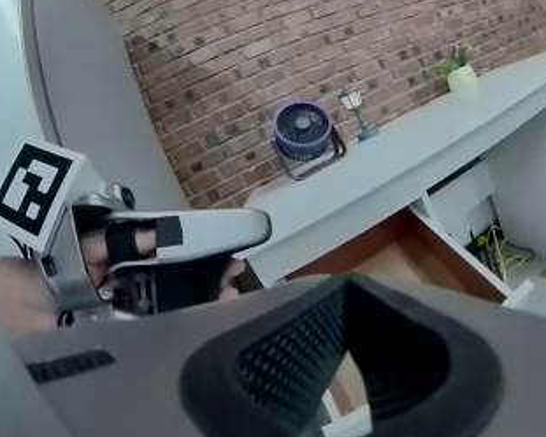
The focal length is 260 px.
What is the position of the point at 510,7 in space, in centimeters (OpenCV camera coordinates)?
(121.6, -106.9, 73.1)

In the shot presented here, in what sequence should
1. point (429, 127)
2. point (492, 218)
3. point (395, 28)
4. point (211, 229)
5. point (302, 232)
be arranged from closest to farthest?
point (211, 229) < point (302, 232) < point (429, 127) < point (395, 28) < point (492, 218)

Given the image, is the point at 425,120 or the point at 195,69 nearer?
the point at 425,120

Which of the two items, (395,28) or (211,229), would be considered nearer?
(211,229)

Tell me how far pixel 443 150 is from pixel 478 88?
0.50 meters

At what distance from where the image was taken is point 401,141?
51.7 centimetres

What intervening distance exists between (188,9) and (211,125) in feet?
1.47

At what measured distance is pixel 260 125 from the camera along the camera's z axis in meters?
0.90

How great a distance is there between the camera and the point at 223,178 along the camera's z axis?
3.113 ft

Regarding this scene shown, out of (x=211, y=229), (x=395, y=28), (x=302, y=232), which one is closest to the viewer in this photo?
(x=211, y=229)

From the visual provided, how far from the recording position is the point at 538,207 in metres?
0.64

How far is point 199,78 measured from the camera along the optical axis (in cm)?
86.3

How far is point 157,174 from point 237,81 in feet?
1.36

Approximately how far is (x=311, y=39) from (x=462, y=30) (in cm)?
74.1

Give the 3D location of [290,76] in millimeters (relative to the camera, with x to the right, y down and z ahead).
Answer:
(44, -499, 859)

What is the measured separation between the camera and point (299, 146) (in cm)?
60.0

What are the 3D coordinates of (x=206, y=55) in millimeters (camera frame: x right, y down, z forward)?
(-265, -553, 843)

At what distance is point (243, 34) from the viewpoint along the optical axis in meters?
0.82

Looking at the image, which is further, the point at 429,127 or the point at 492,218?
the point at 492,218

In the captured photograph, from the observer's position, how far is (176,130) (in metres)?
0.91

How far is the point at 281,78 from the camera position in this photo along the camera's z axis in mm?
861

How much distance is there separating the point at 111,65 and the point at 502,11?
1.76 meters

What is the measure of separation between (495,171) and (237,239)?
1.02 meters
